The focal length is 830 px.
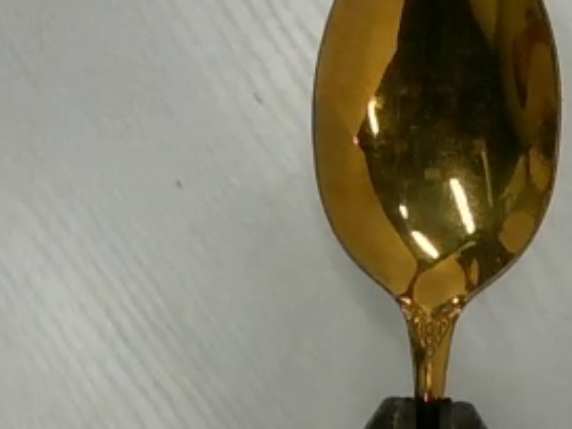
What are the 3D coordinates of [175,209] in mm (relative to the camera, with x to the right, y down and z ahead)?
(-24, -1, 195)

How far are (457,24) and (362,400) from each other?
0.095m

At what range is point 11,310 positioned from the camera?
0.646 feet

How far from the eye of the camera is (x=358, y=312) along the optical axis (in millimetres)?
191

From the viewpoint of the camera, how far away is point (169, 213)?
195 mm

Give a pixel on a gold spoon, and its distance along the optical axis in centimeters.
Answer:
(438,95), 13.2 centimeters

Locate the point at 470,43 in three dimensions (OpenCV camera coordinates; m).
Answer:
(0.029, -0.027, 0.131)

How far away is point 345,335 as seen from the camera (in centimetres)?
19.1

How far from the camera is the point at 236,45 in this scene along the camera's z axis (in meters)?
0.195

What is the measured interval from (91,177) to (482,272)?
98 millimetres

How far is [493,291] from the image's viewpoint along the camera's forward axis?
18.9 centimetres

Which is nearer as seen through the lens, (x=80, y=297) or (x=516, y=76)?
(x=516, y=76)

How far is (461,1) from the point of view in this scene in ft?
0.429

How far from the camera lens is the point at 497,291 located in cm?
18.9

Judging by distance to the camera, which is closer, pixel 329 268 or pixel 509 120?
pixel 509 120

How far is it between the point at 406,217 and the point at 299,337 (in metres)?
0.066

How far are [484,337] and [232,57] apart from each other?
3.38 inches
